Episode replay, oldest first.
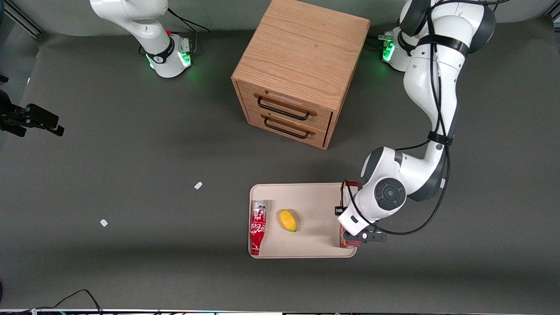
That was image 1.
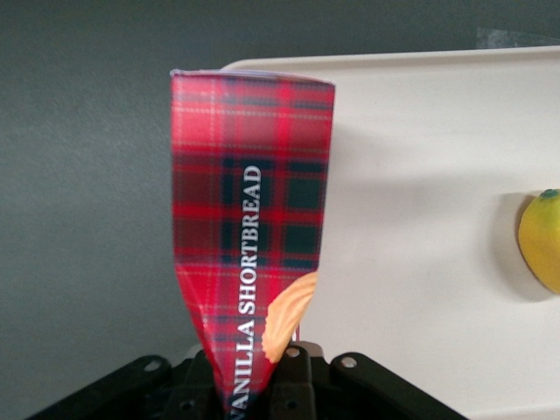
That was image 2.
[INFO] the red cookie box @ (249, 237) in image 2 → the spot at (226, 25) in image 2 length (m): 0.163
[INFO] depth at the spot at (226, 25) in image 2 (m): 0.200
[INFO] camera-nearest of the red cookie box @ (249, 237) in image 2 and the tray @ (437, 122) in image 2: red cookie box
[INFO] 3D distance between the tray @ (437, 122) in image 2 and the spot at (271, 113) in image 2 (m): 0.170
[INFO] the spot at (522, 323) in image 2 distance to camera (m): 0.244
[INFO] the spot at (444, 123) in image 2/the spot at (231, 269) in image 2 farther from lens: spot at (444, 123) in image 2
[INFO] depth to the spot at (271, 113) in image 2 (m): 0.086
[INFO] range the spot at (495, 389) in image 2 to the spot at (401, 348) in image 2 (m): 0.083
